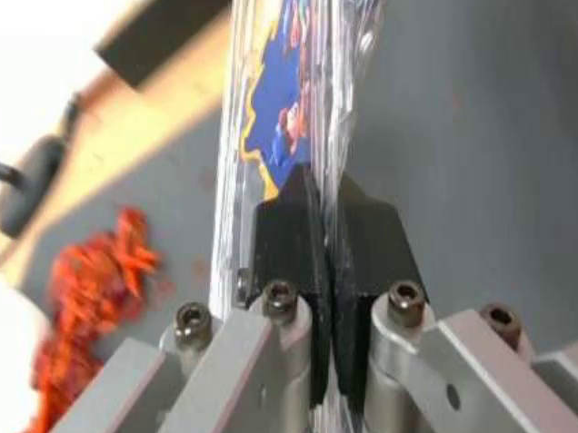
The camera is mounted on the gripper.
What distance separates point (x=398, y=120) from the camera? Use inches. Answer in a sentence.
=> The camera is separated from point (x=398, y=120) by 12 inches.
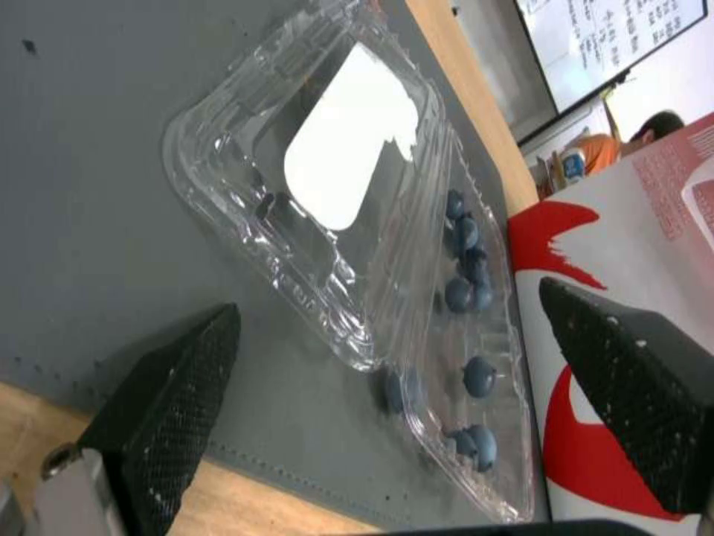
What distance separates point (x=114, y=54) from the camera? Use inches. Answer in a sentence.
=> The camera is separated from point (x=114, y=54) by 4 inches.
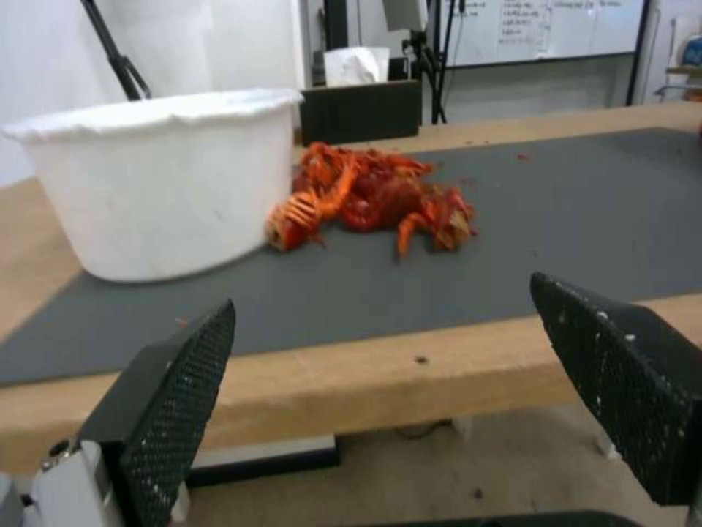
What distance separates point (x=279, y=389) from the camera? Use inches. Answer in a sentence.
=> The camera is separated from point (x=279, y=389) by 7 inches.
